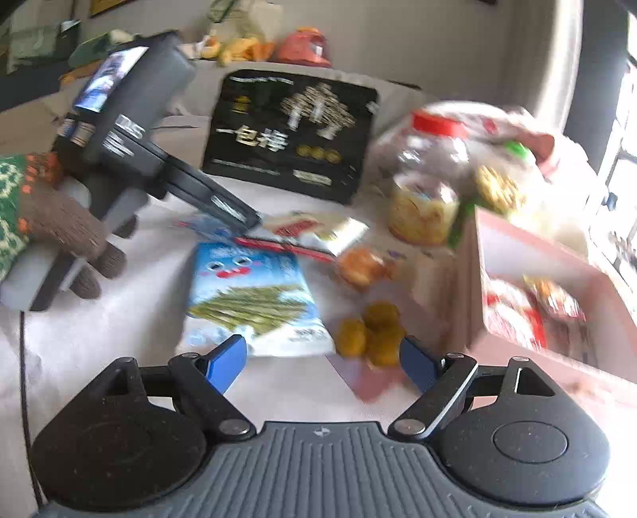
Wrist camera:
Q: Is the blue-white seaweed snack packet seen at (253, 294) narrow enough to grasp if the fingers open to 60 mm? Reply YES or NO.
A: NO
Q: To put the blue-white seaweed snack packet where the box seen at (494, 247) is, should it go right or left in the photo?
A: Right
